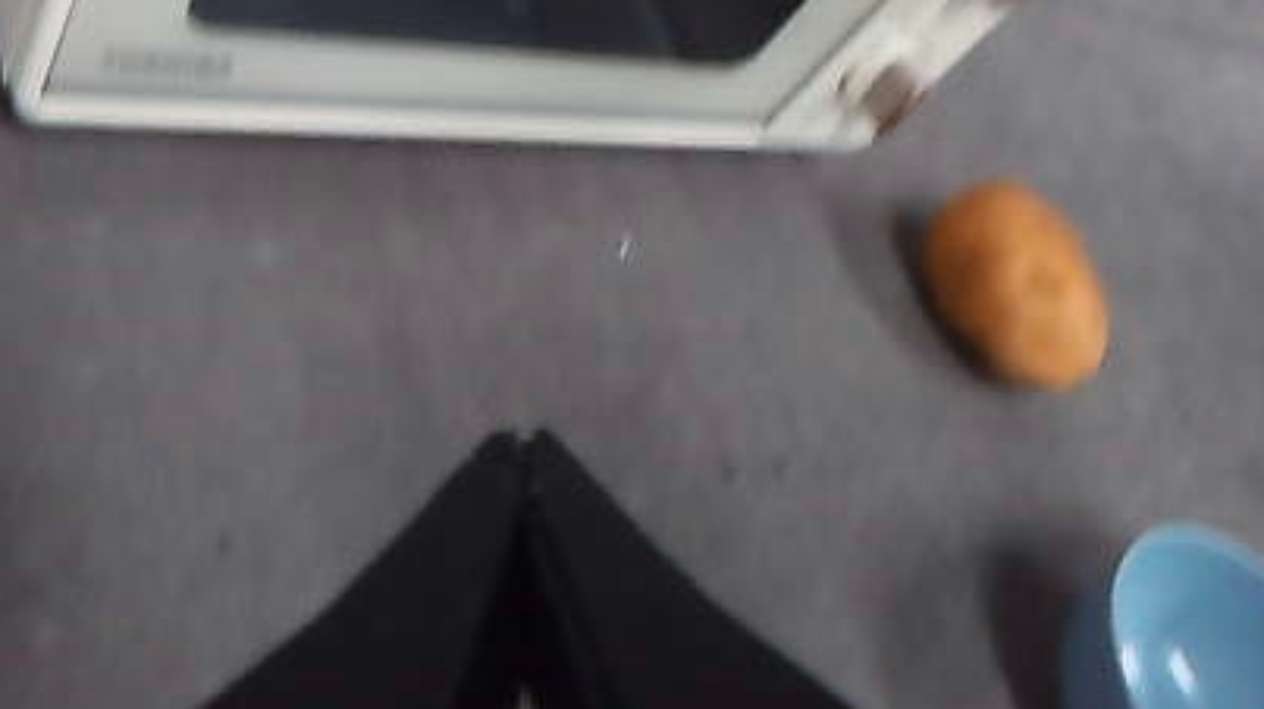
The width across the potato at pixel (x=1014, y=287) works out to 9cm.
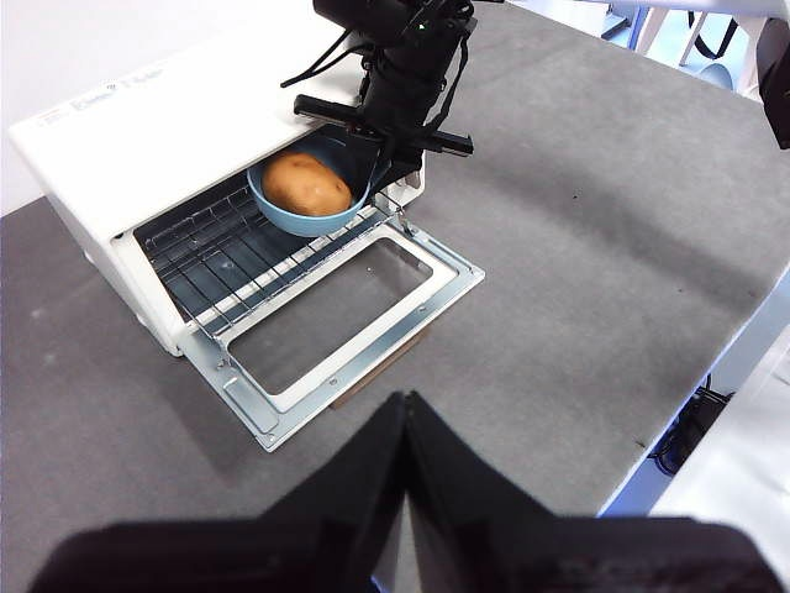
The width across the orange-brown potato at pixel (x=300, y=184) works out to 6cm.
